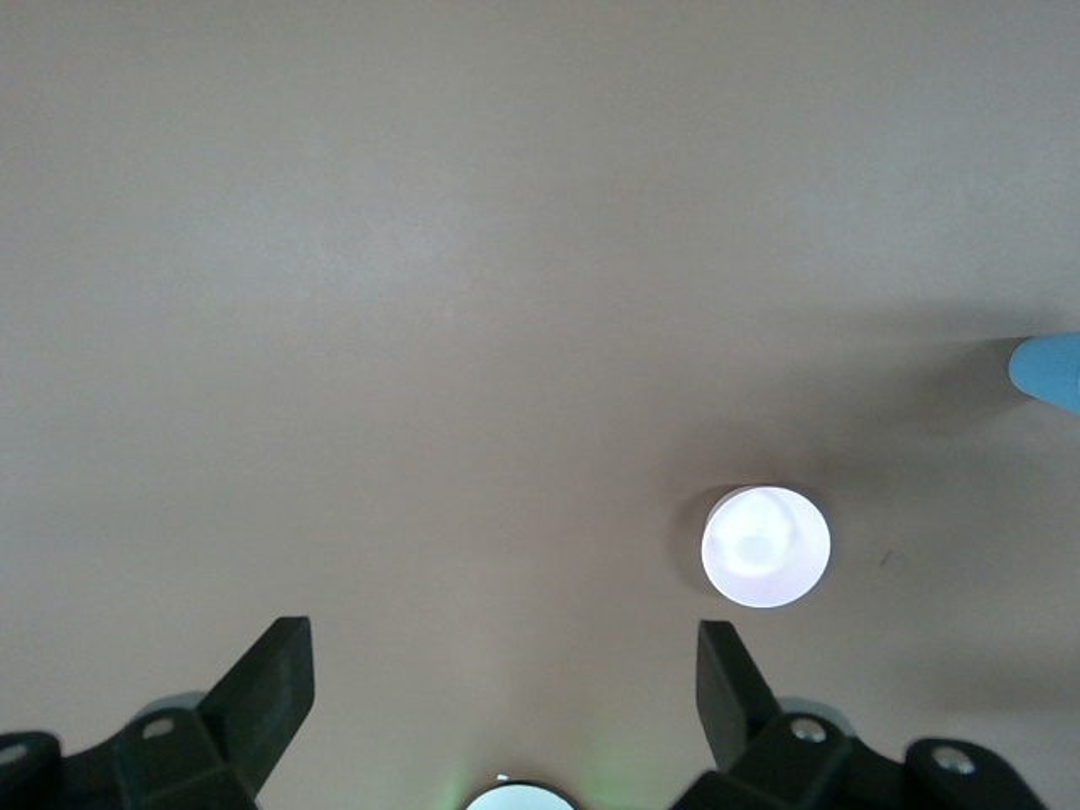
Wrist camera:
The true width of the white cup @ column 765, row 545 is 0.122 meters.
